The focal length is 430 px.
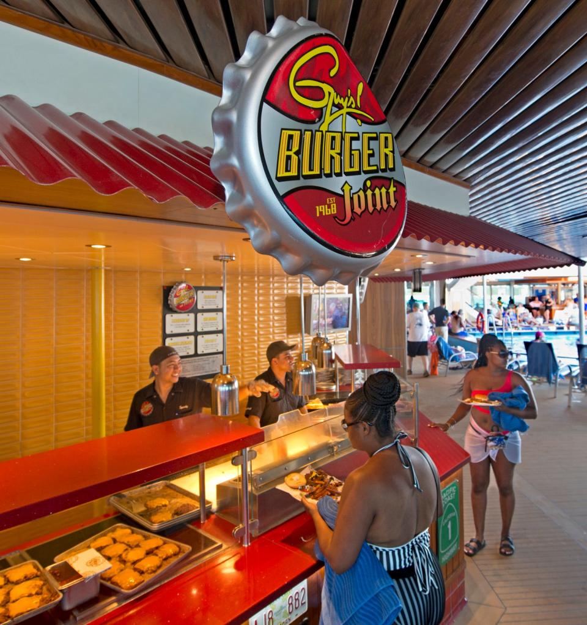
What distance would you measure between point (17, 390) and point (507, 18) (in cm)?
474

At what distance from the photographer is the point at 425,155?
4648mm

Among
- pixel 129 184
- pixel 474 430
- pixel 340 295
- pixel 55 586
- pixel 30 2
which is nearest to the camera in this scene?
pixel 129 184

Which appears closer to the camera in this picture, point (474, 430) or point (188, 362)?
point (474, 430)

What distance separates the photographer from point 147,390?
387cm

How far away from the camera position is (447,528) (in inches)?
124

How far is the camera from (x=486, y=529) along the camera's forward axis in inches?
171

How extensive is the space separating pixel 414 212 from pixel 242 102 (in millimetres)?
2344

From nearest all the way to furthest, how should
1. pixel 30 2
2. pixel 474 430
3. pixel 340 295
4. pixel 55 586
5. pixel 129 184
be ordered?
pixel 129 184, pixel 55 586, pixel 30 2, pixel 474 430, pixel 340 295

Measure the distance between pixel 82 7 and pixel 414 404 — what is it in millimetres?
3226

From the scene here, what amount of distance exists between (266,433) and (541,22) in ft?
9.11

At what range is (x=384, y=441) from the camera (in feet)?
6.66

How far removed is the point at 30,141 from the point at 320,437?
224 cm

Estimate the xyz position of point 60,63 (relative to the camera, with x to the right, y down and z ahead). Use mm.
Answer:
(-1255, -1342, 2314)

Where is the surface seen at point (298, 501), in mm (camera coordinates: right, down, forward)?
(27, 1113, 2537)

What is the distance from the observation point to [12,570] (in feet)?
6.13

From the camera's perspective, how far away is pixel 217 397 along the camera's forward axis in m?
2.33

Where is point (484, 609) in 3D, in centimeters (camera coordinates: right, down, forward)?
(145, 226, 327)

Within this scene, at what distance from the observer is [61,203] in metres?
1.59

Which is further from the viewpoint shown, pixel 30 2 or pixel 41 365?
pixel 41 365

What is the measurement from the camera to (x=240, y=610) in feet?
5.67

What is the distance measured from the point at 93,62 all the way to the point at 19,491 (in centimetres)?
226

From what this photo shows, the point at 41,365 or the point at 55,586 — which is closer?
the point at 55,586
